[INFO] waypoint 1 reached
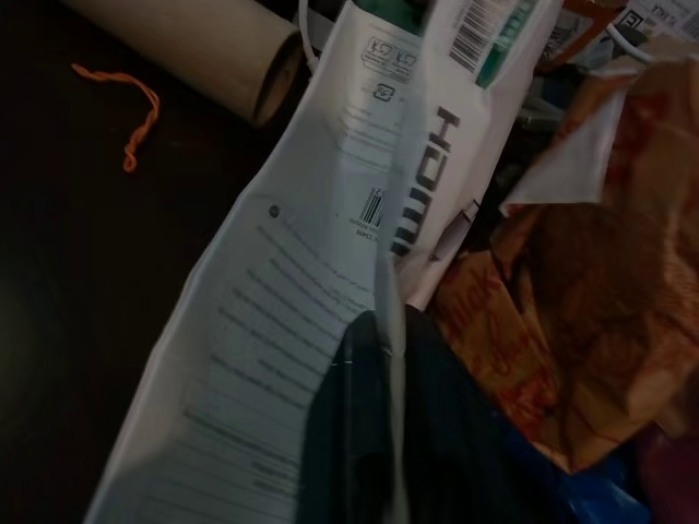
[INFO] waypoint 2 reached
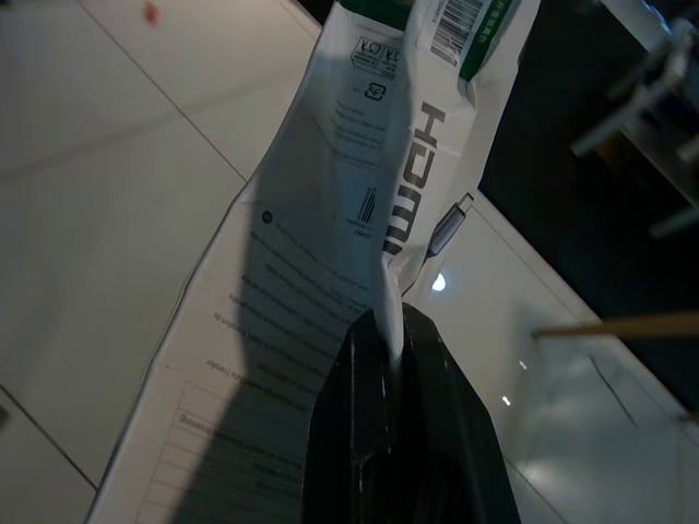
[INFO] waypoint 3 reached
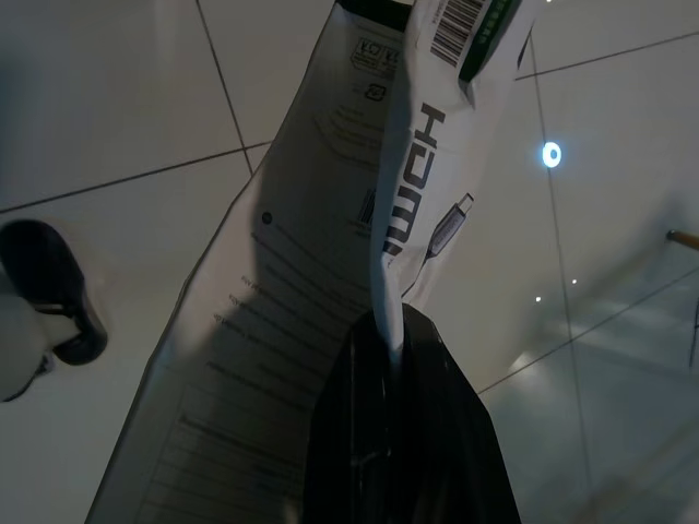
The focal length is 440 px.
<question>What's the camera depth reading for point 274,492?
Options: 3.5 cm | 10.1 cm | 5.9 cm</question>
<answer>10.1 cm</answer>
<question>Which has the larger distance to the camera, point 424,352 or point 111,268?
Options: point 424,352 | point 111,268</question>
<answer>point 111,268</answer>
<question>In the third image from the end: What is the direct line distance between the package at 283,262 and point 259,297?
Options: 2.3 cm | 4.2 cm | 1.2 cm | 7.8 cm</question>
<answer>1.2 cm</answer>
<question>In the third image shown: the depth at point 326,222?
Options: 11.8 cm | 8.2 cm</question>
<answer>11.8 cm</answer>
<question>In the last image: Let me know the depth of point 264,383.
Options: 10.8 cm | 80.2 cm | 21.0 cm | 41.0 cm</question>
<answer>10.8 cm</answer>
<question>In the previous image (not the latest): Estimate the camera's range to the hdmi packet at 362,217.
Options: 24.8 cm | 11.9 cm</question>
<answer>11.9 cm</answer>
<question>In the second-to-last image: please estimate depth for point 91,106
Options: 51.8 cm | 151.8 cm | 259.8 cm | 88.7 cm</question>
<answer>88.7 cm</answer>
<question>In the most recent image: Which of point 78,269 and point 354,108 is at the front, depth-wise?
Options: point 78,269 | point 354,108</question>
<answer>point 354,108</answer>
